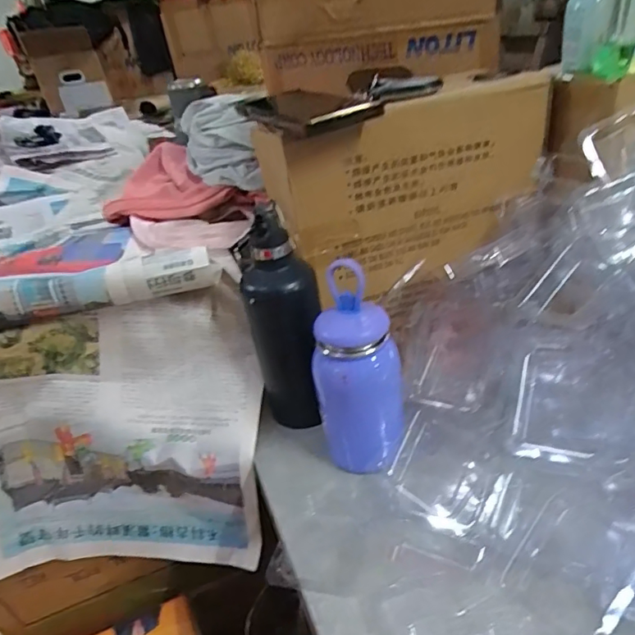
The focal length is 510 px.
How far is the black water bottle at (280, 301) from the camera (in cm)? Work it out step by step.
Edges: (258, 203), (312, 427)
True size: about 22.5 cm
Size in the image = sqrt((312 - 258)^2 + (427 - 203)^2) = 230 px
Depth = focal length * true size / size in the image = 510 * 22.5 / 230 = 49.9 cm
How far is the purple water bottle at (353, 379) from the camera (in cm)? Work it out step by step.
Edges: (350, 258), (362, 473)
True size: about 18.6 cm
Size in the image = sqrt((362 - 350)^2 + (473 - 258)^2) = 215 px
Depth = focal length * true size / size in the image = 510 * 18.6 / 215 = 44.1 cm
